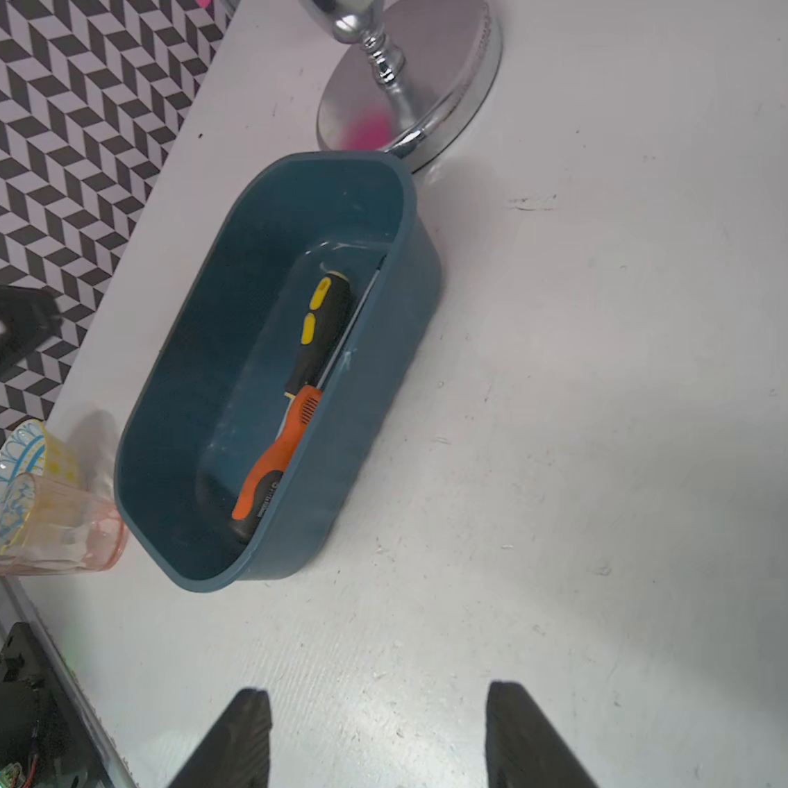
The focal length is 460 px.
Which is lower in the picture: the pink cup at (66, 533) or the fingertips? The fingertips.
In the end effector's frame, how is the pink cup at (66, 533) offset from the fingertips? Left 21.9 cm; down 13.3 cm; forward 22.1 cm.
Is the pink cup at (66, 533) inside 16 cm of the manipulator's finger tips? No.
